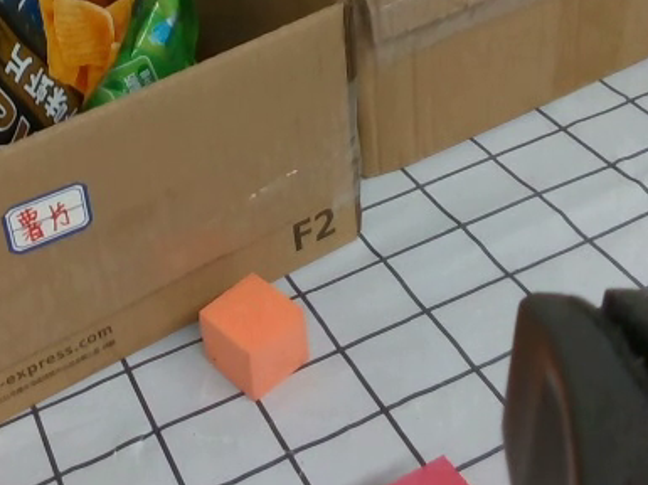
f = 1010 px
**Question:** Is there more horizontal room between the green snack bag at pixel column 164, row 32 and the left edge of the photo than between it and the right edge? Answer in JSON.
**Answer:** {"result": "no"}

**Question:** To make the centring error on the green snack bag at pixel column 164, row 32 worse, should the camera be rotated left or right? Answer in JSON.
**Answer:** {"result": "right"}

